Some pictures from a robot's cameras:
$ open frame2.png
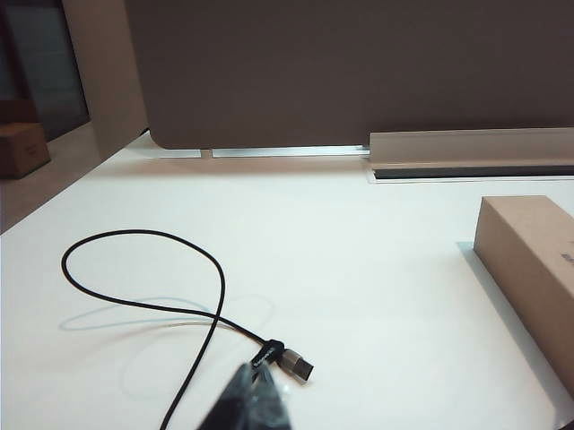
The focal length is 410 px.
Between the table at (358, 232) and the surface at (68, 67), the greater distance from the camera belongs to the surface at (68, 67).
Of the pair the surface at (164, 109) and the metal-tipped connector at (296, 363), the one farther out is the surface at (164, 109).
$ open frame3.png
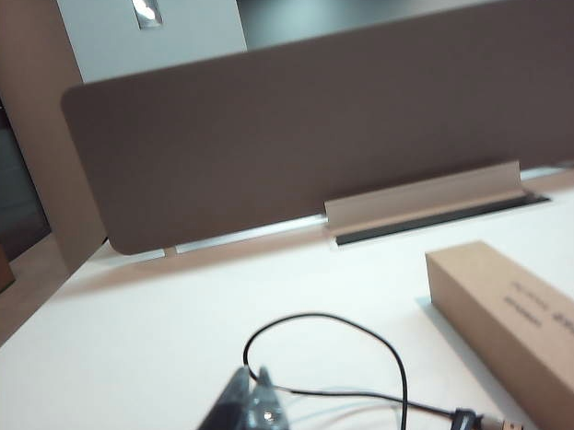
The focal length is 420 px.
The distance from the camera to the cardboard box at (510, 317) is 0.330 m.
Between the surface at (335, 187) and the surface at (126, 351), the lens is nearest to the surface at (126, 351).
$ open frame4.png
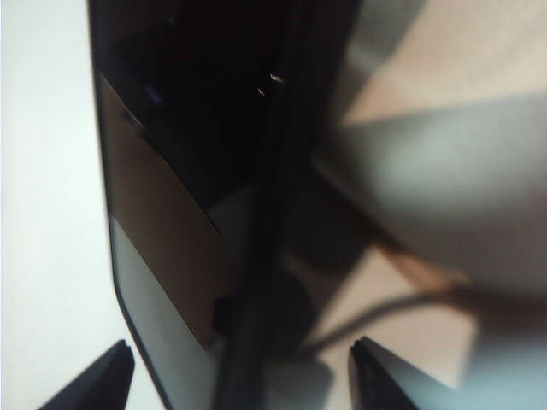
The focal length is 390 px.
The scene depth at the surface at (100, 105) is 0.213 m.
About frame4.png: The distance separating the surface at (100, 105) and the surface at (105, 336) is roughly 0.121 m.
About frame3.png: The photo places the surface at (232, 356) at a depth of 0.471 m.
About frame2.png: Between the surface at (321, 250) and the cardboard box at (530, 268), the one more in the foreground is the cardboard box at (530, 268).
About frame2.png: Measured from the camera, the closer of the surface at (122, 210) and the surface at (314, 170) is the surface at (122, 210).
